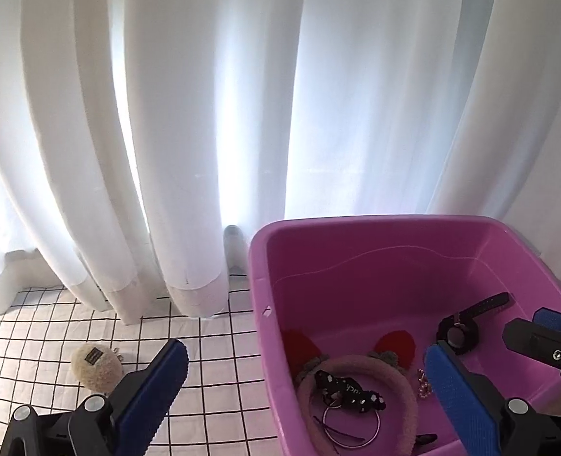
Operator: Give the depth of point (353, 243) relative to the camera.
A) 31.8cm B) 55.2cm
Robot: A
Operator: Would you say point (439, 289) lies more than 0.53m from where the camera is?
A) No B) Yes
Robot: A
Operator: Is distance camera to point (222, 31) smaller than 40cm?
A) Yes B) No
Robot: A
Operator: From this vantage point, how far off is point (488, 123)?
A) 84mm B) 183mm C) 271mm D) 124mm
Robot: C
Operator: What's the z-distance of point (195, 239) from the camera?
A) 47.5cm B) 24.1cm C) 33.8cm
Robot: C
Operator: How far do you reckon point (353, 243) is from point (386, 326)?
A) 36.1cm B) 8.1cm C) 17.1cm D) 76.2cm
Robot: C
